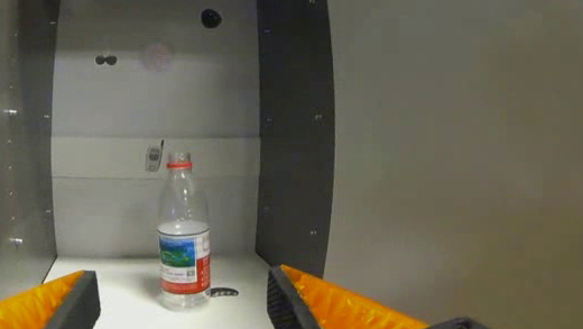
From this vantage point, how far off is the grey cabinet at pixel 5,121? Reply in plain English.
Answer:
The range from the camera to the grey cabinet at pixel 5,121 is 26.7 cm.
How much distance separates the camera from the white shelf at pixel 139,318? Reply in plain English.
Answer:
The depth of the white shelf at pixel 139,318 is 37.6 cm.
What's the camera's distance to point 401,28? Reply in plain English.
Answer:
The depth of point 401,28 is 27.1 cm.
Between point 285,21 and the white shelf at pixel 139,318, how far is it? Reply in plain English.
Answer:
A string stretched from the white shelf at pixel 139,318 to point 285,21 would measure 49.5 cm.
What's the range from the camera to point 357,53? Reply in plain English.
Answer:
The distance between the lens and point 357,53 is 33.2 cm.
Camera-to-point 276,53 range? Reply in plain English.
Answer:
From where the picture was taken, point 276,53 is about 52.3 cm away.
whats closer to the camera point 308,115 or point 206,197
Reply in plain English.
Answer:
Of point 308,115 and point 206,197, the lower depth value goes to point 308,115.
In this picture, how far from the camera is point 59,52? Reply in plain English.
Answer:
Relative to the camera, point 59,52 sits at a depth of 45.0 cm.
